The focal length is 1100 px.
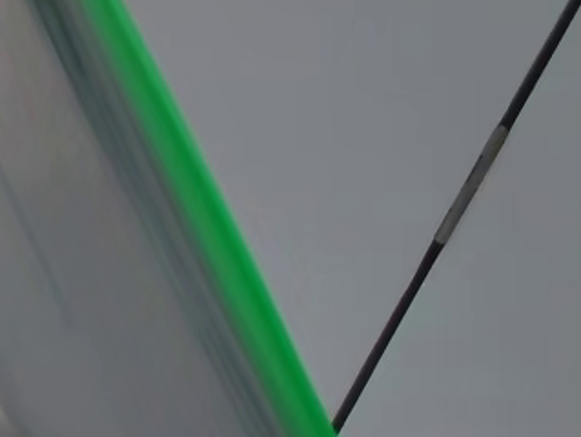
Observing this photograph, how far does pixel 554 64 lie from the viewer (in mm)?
391

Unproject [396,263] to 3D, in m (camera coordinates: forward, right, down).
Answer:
(0.407, 0.039, 0.016)

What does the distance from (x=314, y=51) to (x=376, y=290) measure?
91mm

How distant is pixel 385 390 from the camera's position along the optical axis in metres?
0.412

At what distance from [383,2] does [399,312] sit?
112 millimetres

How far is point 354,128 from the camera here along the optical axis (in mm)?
410

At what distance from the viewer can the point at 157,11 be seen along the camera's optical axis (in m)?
0.424

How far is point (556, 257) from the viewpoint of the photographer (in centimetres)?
39.2

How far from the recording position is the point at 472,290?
40.1cm

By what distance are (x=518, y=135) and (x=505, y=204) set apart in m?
0.024

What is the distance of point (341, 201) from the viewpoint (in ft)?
1.354

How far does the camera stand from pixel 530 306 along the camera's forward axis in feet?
1.296

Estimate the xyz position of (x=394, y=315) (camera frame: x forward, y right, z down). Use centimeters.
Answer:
(41.1, 3.8, 3.6)

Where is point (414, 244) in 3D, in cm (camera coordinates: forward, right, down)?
(40.5, 4.5, 1.0)

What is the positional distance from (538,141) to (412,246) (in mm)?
57

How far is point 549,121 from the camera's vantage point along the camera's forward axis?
0.391 metres
